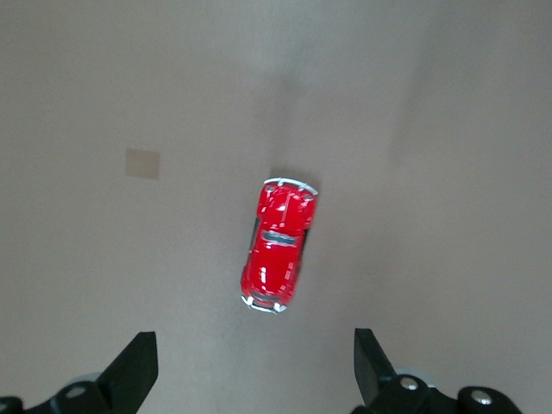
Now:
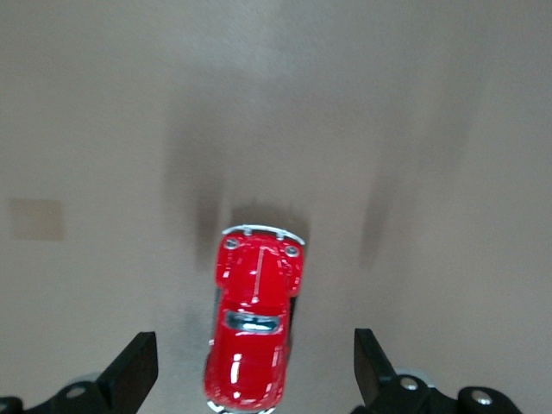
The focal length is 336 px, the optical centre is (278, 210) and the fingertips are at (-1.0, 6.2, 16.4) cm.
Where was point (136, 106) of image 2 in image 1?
[215, 94]
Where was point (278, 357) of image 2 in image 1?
[291, 268]
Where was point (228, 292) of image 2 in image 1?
[264, 220]
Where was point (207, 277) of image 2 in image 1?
[250, 213]
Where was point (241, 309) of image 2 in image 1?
[271, 230]
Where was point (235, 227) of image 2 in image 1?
[272, 179]
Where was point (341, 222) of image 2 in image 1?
[343, 183]
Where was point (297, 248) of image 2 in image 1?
[312, 197]
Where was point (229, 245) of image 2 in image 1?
[268, 190]
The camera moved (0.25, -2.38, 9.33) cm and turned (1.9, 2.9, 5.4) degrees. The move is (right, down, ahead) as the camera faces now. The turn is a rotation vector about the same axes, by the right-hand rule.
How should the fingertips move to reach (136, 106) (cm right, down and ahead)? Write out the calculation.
Match in image 1: (215, 94)
Lens distortion: small
Corrected for the turn = (215, 94) rotated by (-1.9, -2.9, -5.4) degrees = (188, 112)
Shift in x = 188 - 136 = 52 px
Pixels from centre = 188 - 278 = -90 px
Depth = (focal length * move right - pixels from centre * move ahead) / shift = (336 * 0.25 - (-90) * 9.33) / 52 = (84 - (-839.7)) / 52 = 923.7 / 52 = 17.8 cm
Right of the camera = (x - centre x) * depth / focal length = (136 - 278) * 17.8 / 336 = -7.5 cm
Down from the camera = (y - centre y) * depth / focal length = (106 - 210) * 17.8 / 336 = -5.5 cm
From the fingertips = (right, down, depth) - fingertips = (-7.5, -5.5, 17.8) - (-1.0, 6.2, 16.4) = (-6.5, -11.7, 1.4) cm
Would the fingertips close on that exact spot? no
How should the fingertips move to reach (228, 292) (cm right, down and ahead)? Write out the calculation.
Match in image 1: (264, 220)
Lens distortion: small
Corrected for the turn = (264, 220) rotated by (-1.9, -2.9, -5.4) degrees = (248, 233)
Shift in y = 233 - 292 = -59 px
Pixels from centre = 233 - 210 = 23 px
Depth = (focal length * move down - pixels from centre * move ahead) / shift = (336 * (-2.38) - 23 * 9.33) / (-59) = (-799.68 - 214.59) / (-59) = -1014.27 / (-59) = 17.2 cm
Right of the camera = (x - centre x) * depth / focal length = (228 - 278) * 17.2 / 336 = -2.6 cm
Down from the camera = (y - centre y) * depth / focal length = (292 - 210) * 17.2 / 336 = 4.2 cm
From the fingertips = (right, down, depth) - fingertips = (-2.6, 4.2, 17.2) - (-1.0, 6.2, 16.4) = (-1.6, -2.0, 0.8) cm
Would the fingertips close on that exact spot? no
